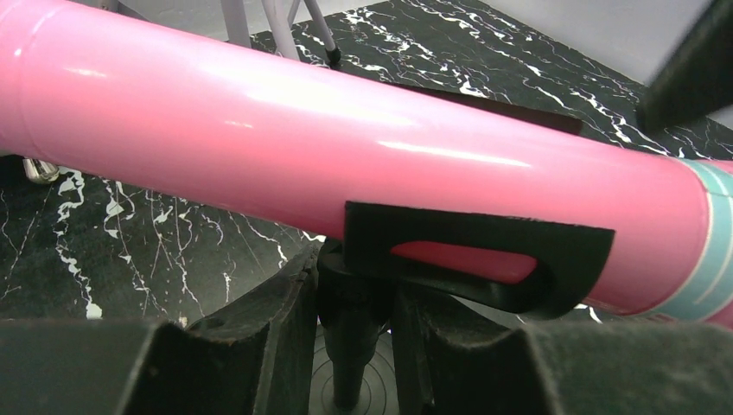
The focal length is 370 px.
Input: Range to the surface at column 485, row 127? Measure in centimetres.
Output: 6.5 cm
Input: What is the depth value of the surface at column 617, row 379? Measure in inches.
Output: 1.2 in
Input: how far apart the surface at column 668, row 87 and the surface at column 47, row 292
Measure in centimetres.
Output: 39.3 cm
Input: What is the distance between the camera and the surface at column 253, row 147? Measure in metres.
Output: 0.063 m
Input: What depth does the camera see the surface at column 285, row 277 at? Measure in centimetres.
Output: 10.8 cm
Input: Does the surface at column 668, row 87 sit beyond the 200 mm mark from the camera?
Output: no
